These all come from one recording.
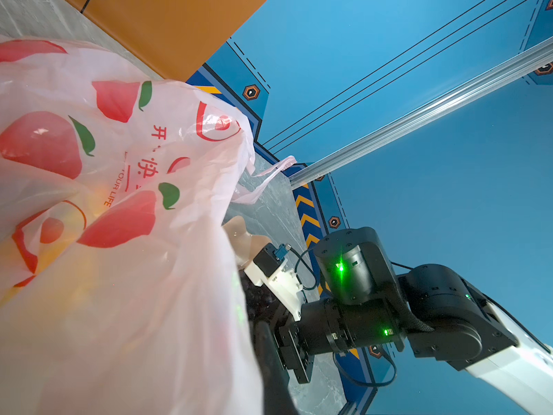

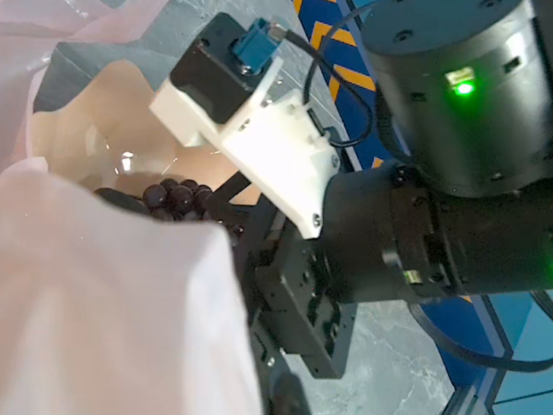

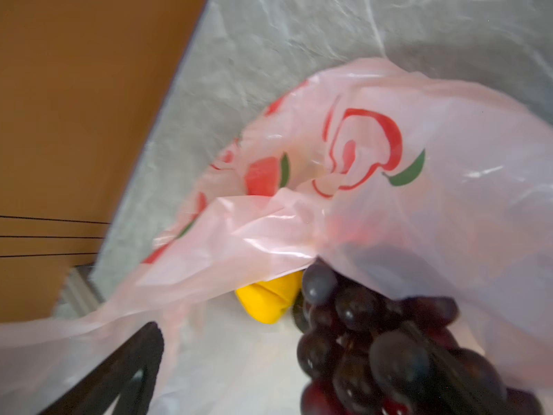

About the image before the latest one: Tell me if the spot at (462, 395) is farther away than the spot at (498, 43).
Yes
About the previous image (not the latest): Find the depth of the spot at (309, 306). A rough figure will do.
The camera sees the spot at (309, 306) at a depth of 23 centimetres.
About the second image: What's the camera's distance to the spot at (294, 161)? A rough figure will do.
The spot at (294, 161) lies at roughly 23 centimetres from the camera.
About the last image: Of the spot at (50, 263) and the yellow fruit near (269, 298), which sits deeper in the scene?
In terms of distance to the camera, between the spot at (50, 263) and the yellow fruit near (269, 298) the larger belongs to the spot at (50, 263).
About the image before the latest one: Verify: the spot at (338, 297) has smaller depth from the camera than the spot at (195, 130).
No
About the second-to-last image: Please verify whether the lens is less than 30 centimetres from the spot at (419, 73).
Yes
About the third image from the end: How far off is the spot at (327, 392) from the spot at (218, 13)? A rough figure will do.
Straight-line distance, the spot at (218, 13) to the spot at (327, 392): 84 centimetres.
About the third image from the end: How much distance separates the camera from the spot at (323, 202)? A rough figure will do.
The camera is separated from the spot at (323, 202) by 95 centimetres.
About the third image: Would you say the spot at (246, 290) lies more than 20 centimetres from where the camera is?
Yes
